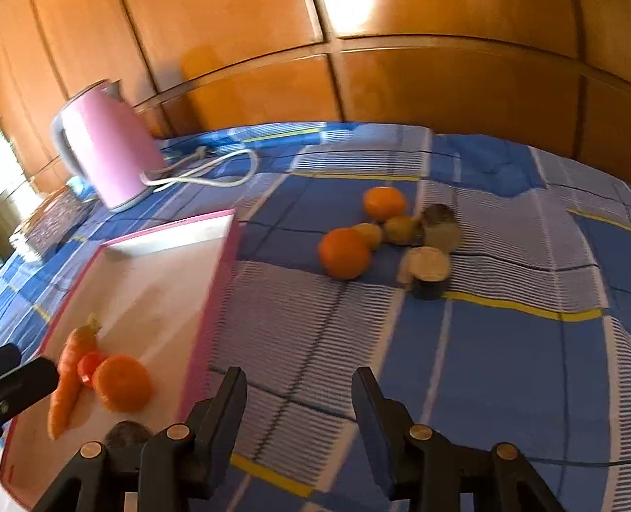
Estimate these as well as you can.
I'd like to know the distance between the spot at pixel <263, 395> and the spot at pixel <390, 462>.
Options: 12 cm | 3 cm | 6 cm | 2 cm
12 cm
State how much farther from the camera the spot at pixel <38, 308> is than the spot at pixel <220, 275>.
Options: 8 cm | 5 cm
8 cm
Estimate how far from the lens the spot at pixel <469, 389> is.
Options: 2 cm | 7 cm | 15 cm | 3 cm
15 cm
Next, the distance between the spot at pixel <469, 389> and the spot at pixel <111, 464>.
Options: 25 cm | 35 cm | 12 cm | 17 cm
17 cm
